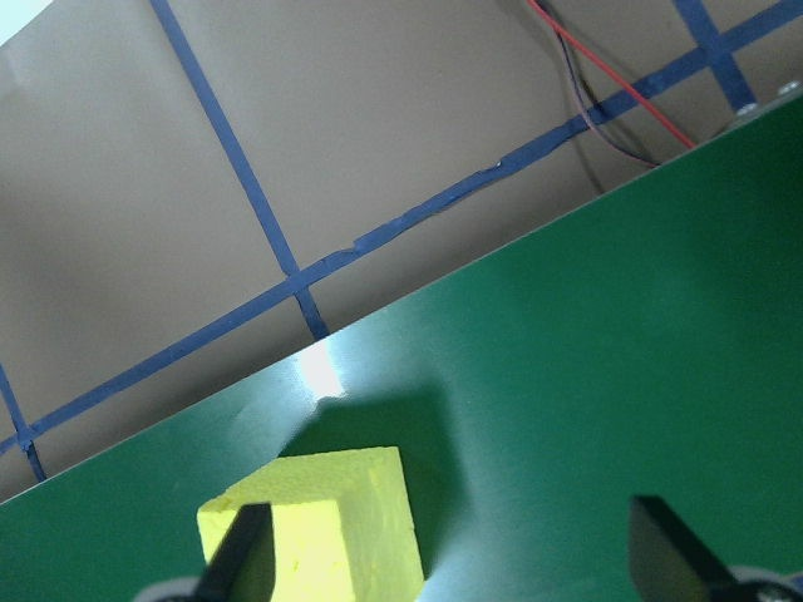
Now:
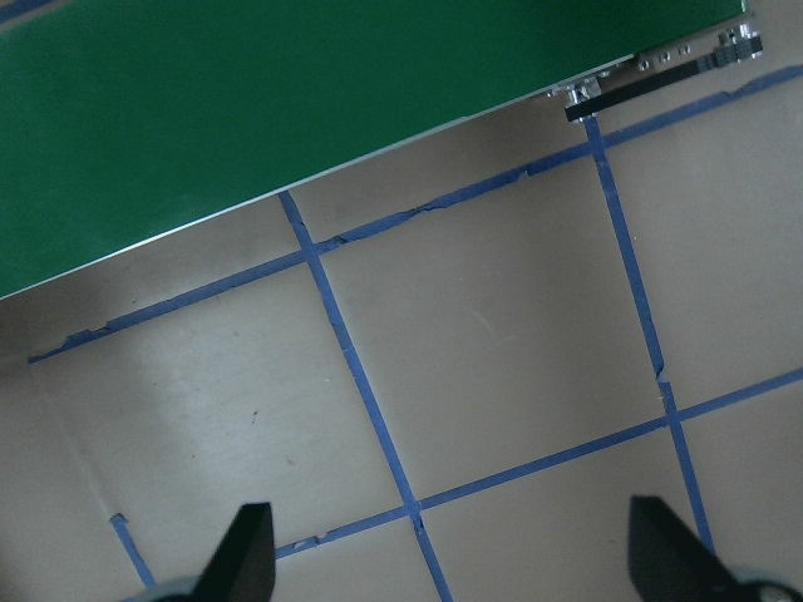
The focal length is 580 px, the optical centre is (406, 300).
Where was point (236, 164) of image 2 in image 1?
out of view
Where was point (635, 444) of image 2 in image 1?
out of view
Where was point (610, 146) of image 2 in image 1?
out of view
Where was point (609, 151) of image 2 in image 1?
out of view
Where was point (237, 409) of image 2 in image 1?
out of view
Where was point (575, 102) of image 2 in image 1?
out of view
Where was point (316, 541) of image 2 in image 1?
out of view
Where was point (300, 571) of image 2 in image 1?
out of view
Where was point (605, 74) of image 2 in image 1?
out of view
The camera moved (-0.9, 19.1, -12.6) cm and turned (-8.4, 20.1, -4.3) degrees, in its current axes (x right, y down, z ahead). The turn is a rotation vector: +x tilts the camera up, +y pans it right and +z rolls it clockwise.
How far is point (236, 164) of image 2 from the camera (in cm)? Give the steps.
In image 1: out of view, so can't triangulate
Depth by eye ≈ 37.9 cm
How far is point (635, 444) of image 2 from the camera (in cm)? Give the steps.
In image 1: out of view, so can't triangulate
Depth by eye ≈ 51.3 cm
